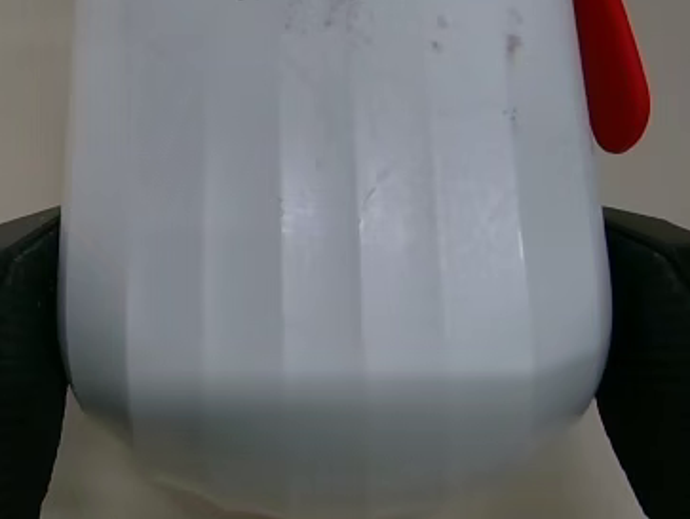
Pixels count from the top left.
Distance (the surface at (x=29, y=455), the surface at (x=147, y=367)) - 1.8cm
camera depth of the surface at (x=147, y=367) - 6.9cm
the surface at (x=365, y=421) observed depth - 7.1cm
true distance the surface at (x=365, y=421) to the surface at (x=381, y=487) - 0.9cm
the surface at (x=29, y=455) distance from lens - 7.5cm
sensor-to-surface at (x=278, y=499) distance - 7.7cm
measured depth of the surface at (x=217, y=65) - 7.5cm
